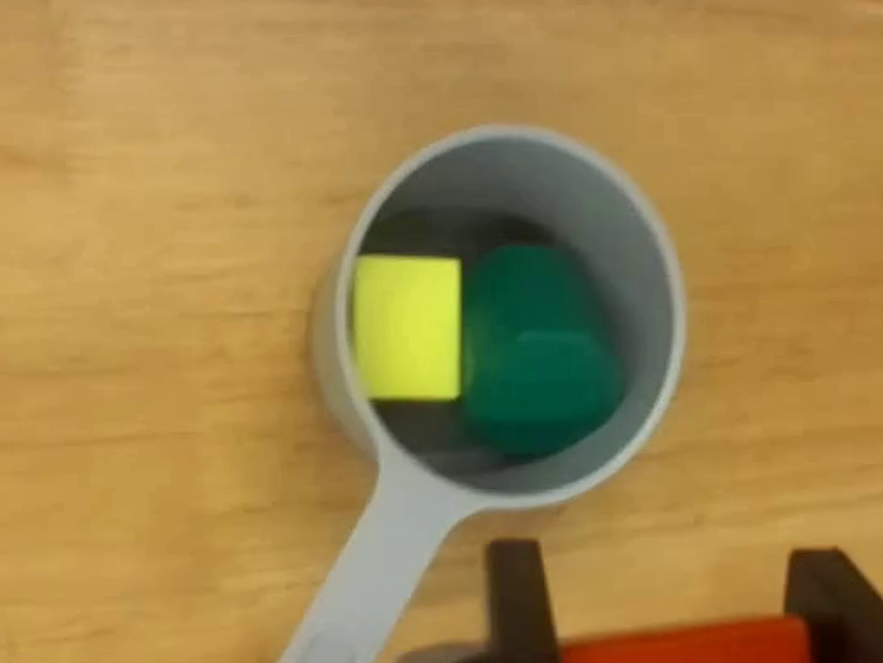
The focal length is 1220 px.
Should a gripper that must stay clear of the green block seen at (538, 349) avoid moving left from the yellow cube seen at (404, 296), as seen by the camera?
no
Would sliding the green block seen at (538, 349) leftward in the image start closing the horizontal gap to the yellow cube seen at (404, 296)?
yes
